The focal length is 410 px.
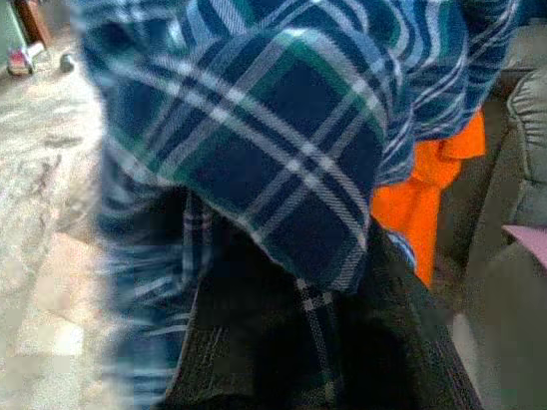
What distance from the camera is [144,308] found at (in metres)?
0.095

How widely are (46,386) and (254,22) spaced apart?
40.19 inches

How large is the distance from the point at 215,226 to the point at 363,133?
0.032 metres

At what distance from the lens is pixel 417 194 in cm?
57.6

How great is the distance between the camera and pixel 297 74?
0.058m

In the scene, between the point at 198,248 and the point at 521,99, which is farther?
the point at 521,99

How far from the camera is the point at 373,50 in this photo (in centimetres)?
6.1

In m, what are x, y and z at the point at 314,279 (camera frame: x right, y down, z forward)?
(0.006, 0.011, 0.062)

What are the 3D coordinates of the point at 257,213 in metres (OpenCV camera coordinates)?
(-0.002, 0.001, 0.060)

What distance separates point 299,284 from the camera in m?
0.064

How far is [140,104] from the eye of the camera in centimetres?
6.3

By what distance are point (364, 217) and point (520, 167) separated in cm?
59.2

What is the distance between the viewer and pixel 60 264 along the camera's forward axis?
112.4 cm

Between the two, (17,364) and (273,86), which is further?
(17,364)

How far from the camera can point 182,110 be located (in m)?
0.060

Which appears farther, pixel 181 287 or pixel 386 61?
pixel 181 287

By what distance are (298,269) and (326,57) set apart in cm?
3.1
